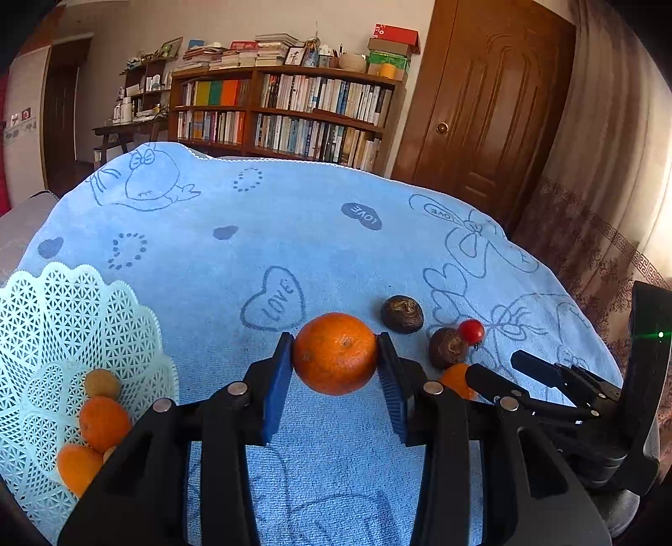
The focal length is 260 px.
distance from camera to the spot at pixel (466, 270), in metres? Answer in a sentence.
From the viewpoint of this photo, the spot at pixel (466, 270) is 0.343 metres away.
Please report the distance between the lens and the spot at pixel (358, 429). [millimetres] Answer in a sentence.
From the viewpoint of this photo, the spot at pixel (358, 429) is 153 millimetres away.
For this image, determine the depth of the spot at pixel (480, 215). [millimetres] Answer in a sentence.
The spot at pixel (480, 215) has a depth from the camera of 522 millimetres.
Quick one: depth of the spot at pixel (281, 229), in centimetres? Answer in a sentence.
Seen from the camera, the spot at pixel (281, 229) lies at a depth of 31.9 centimetres.
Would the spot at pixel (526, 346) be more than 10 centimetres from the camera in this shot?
Yep.
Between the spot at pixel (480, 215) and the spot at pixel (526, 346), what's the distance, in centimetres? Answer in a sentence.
Measured point to point, the spot at pixel (480, 215) and the spot at pixel (526, 346) are 37.5 centimetres apart.
